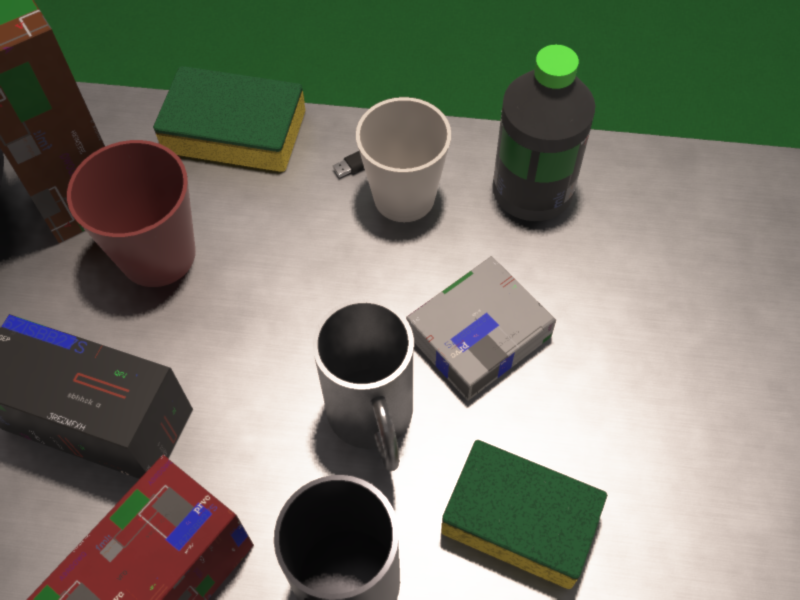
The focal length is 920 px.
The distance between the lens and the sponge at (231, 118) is 789 millimetres.
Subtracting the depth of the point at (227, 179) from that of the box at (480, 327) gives -107 millimetres.
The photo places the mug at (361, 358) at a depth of 686 millimetres.
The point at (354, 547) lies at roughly 637 millimetres from the camera.
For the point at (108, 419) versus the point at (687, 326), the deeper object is the point at (687, 326).
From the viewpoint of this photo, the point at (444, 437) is 680 millimetres away.
